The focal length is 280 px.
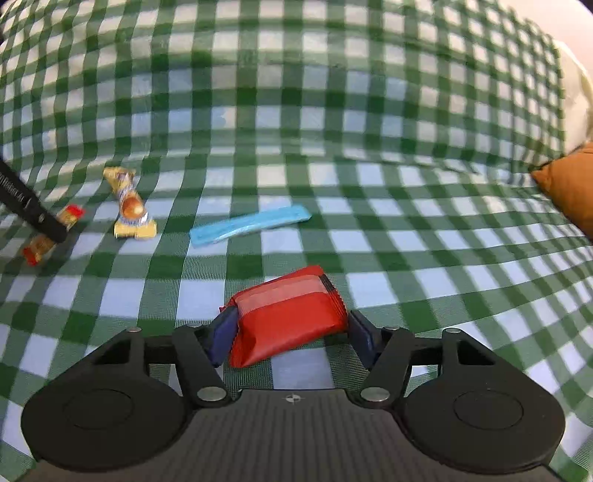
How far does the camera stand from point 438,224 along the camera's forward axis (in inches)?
10.68

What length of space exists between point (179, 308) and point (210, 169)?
0.654 feet

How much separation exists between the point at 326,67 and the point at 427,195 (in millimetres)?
218

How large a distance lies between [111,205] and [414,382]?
315 mm

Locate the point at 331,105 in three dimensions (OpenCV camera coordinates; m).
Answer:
(0.050, -0.194, 0.343)

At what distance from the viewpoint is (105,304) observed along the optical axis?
0.159m

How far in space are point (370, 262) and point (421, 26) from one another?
1.262 feet

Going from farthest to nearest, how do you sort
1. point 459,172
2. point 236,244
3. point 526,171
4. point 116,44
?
point 526,171 > point 459,172 > point 116,44 > point 236,244

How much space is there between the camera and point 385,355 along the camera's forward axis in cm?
7.5

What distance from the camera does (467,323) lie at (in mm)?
171

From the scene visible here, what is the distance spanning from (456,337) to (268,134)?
1.118ft

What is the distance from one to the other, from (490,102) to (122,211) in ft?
1.830

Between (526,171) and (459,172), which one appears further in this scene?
(526,171)

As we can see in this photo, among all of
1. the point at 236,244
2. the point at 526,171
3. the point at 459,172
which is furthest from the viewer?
the point at 526,171

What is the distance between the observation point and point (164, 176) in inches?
11.73

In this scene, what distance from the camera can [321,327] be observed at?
13.3 centimetres

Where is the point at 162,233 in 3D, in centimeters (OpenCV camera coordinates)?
(-11.5, -1.2, 22.2)

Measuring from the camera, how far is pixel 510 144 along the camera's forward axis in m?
0.374

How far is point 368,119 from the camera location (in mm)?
355

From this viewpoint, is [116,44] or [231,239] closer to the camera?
[231,239]

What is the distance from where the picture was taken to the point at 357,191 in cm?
30.8

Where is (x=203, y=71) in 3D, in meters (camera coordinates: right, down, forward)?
(-0.121, -0.232, 0.298)

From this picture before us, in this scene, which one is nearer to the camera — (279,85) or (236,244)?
(236,244)
